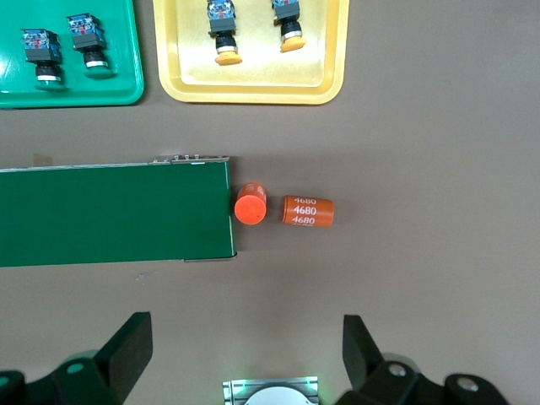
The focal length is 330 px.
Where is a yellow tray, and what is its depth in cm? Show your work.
Position in the image: (306, 75)
Opposite edges: (158, 52), (344, 52)
Apparent size = 344 − 158 = 186 px
Real size ≈ 26.5 cm
Depth = focal length × real size / apparent size = 330 × 26.5 / 186 = 47.0 cm
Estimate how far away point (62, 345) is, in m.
0.639
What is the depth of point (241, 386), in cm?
68.1
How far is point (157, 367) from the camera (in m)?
0.660
